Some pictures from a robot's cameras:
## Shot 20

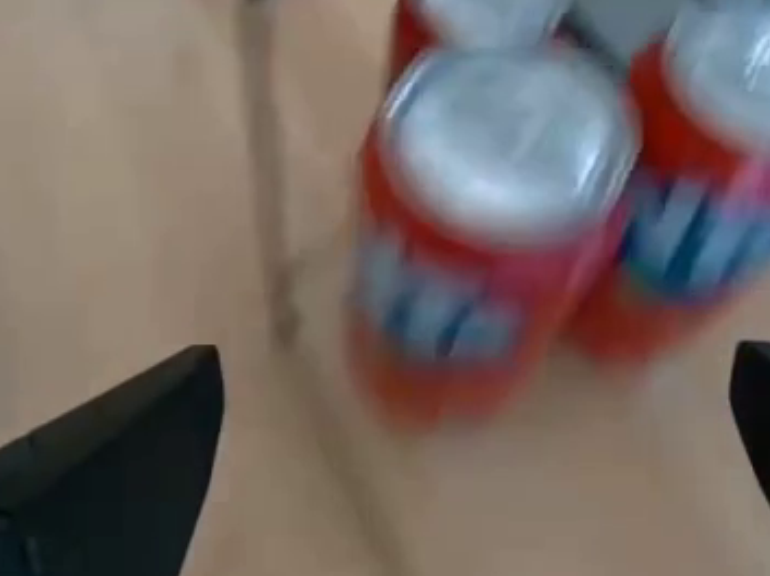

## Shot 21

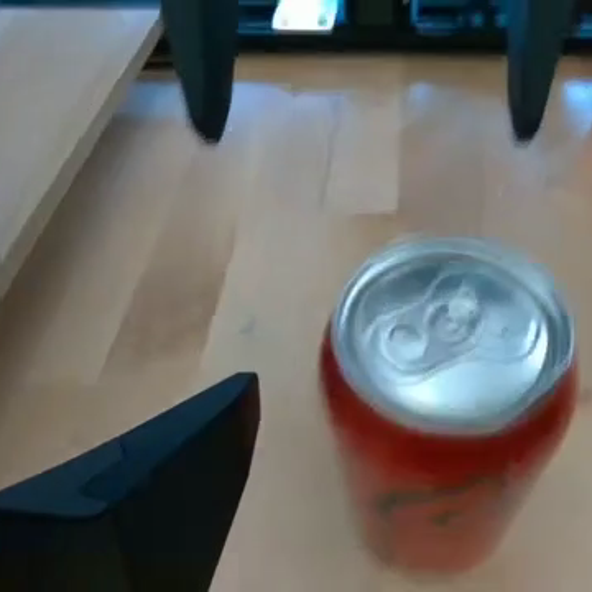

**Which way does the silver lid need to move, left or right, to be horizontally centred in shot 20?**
left

